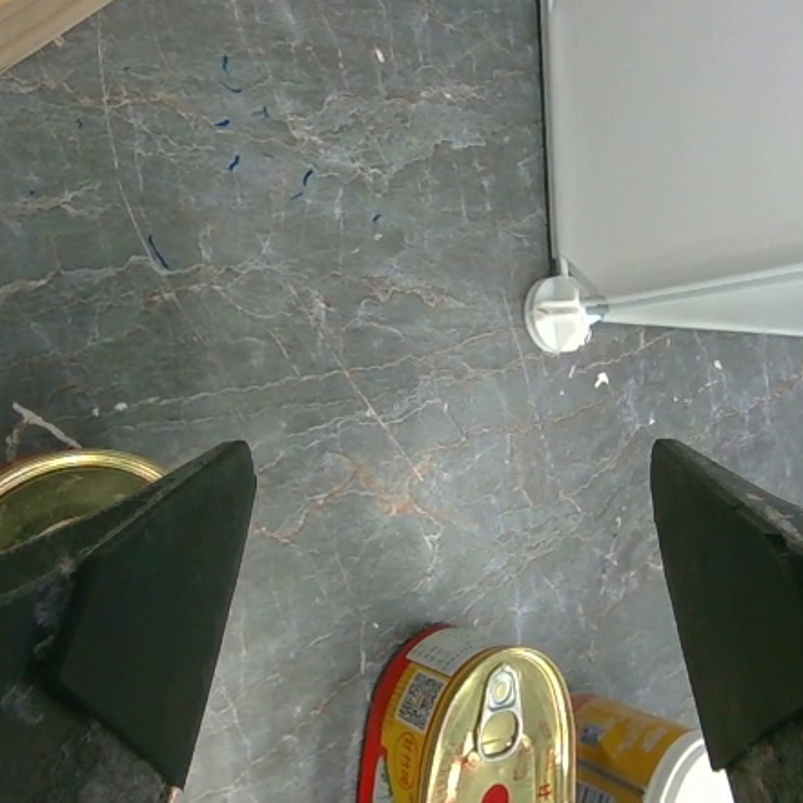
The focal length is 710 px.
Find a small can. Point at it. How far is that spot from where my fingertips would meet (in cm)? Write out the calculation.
Where the fingertips would meet: at (447, 456), depth ~ 14.9 cm
Small can: at (470, 720), depth ~ 24.2 cm
Ahead = object depth - fingertip depth = 24.2 - 14.9 = 9.3 cm
Right of the fingertips ~ 0.6 cm
Down from the fingertips ~ 10.2 cm
Straight-line distance = sqrt(ahead**2 + right**2 + down**2) = sqrt(9.3**2 + 0.6**2 + 10.2**2) = 13.8 cm
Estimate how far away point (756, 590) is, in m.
0.092
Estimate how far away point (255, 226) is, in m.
0.248
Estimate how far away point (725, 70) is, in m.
0.271
